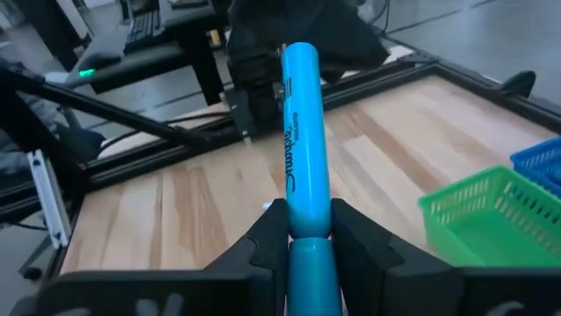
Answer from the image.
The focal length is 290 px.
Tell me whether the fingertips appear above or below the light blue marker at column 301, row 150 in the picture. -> below
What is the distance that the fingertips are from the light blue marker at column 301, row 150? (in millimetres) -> 22
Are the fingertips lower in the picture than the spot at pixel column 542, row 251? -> no
